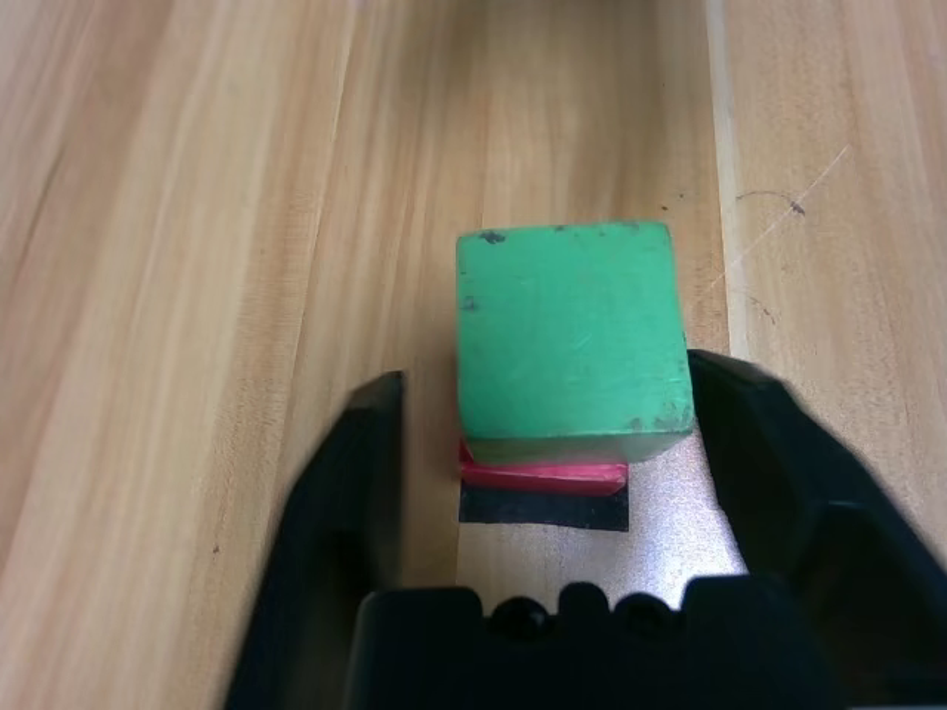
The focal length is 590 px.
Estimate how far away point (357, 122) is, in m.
0.217
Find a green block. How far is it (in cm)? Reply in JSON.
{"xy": [573, 373], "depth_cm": 10.4}
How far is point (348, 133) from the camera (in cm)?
21.6
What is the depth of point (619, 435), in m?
0.100
